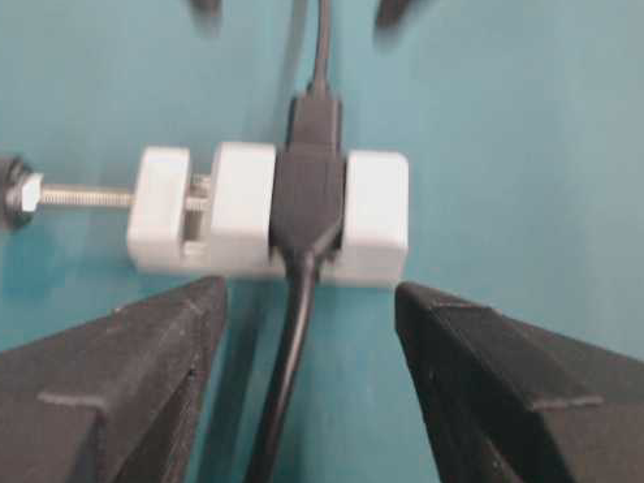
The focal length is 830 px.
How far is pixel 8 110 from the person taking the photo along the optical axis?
0.752ft

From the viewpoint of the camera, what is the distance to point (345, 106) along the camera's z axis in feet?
0.776

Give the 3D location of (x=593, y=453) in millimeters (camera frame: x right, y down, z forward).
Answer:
(25, 19, 76)

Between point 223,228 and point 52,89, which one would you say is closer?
point 223,228

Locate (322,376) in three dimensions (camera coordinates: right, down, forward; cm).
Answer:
(0.0, 3.2, 19.7)

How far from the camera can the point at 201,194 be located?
193 mm

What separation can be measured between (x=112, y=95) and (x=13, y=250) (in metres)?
0.054

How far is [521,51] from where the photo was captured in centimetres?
25.0

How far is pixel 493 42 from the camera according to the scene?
0.251m

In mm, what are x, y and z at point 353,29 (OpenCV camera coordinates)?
(9, -64, 250)

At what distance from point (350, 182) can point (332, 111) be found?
0.073 feet

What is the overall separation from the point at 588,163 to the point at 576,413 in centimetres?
16.2

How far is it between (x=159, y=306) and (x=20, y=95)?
13.6cm

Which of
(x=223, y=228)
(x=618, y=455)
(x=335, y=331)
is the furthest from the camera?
(x=335, y=331)

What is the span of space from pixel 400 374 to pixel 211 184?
0.063 m

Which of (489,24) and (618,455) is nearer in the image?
(618,455)

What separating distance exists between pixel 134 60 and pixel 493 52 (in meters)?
0.106

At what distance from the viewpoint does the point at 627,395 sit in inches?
3.35

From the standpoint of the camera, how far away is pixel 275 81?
0.785 ft

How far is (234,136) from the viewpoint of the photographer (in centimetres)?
22.9

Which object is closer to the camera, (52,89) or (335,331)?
(335,331)

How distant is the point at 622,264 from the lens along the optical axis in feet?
0.711

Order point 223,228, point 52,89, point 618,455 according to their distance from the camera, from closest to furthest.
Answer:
point 618,455 → point 223,228 → point 52,89
